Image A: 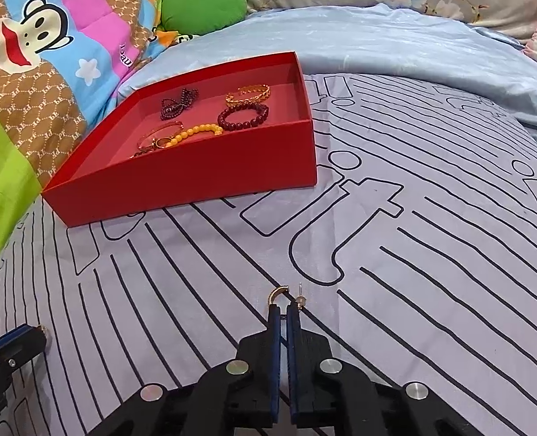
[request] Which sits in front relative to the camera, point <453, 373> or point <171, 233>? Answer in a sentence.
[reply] It looks like point <453, 373> is nearer.
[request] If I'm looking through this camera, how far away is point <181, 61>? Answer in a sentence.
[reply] I'd estimate 47.1 cm.
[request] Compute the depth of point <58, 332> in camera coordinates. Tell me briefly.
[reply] Looks like 14.4 cm.
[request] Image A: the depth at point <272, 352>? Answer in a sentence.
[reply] It's about 8.2 cm away.
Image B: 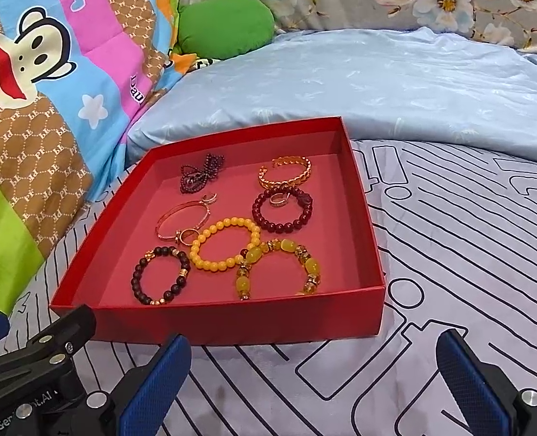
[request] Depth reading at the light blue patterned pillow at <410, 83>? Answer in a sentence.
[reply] The camera is 43.9 cm from the light blue patterned pillow at <410, 83>.
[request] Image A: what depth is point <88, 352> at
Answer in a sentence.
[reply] Point <88, 352> sits about 13.2 cm away.
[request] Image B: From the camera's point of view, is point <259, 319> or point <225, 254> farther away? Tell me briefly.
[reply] Point <225, 254>, I'd say.
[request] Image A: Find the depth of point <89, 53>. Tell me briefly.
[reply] Close to 38.9 cm.
